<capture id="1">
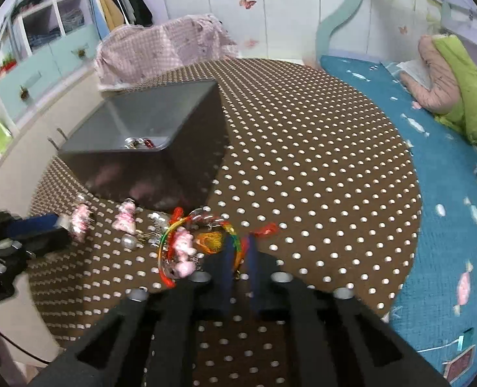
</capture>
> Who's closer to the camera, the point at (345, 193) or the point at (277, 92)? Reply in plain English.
The point at (345, 193) is closest.
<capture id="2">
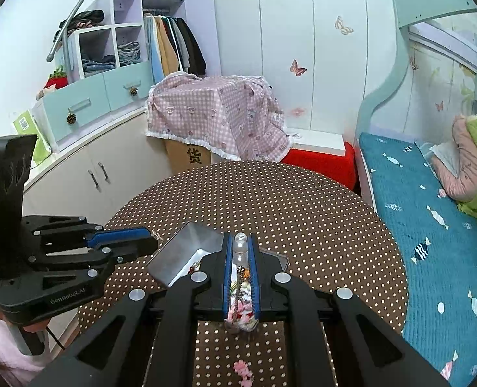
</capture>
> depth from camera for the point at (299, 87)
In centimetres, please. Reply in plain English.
Close to 131.2 centimeters.
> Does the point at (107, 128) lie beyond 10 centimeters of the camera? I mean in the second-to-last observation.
Yes.
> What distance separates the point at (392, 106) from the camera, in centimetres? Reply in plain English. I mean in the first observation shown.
It's roughly 70.0 centimeters from the lens.
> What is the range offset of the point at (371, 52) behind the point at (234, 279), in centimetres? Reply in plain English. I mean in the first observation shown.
The point at (371, 52) is 87.4 centimeters farther back.
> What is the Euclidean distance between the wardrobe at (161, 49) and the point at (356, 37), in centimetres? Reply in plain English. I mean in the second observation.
132.8 centimeters
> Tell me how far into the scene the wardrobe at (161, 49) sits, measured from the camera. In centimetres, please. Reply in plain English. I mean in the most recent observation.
The depth is 96.2 centimeters.
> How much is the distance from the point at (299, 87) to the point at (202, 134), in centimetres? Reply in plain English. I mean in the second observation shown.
Around 85.8 centimeters.
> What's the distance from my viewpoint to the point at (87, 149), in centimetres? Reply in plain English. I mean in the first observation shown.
16.4 centimeters, roughly.
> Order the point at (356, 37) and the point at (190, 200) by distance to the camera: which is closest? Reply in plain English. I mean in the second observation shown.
The point at (190, 200) sits closer.
